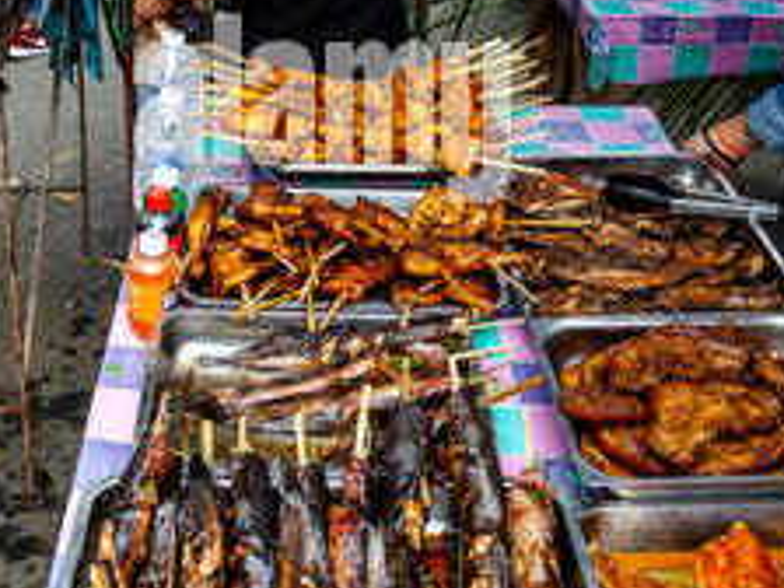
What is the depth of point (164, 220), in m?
2.623
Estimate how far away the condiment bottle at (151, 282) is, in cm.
249.6
